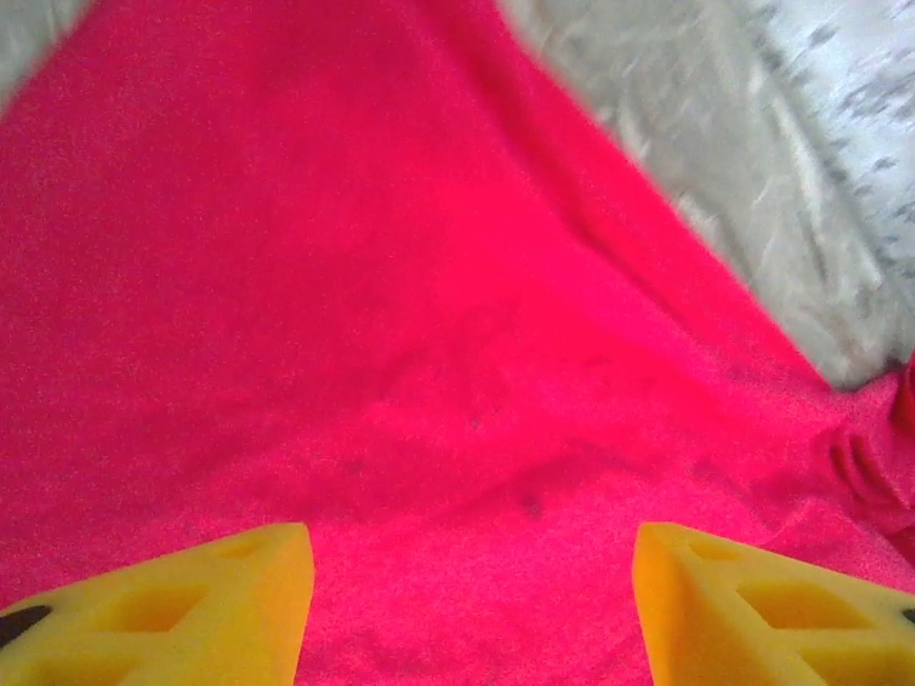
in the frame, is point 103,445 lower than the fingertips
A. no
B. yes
A.

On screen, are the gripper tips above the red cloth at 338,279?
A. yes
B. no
B.

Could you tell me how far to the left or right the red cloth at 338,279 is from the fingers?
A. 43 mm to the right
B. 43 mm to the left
B.

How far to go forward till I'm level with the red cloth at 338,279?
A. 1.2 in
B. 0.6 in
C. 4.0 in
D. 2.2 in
C.

